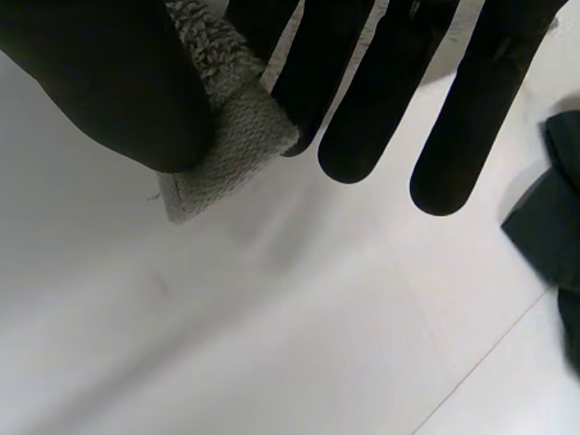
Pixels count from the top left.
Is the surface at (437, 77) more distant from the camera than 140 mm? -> Yes.
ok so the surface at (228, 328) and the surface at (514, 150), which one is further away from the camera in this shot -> The surface at (514, 150).
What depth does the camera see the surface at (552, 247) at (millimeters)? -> 281 mm.
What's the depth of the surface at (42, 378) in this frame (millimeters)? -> 163 mm.
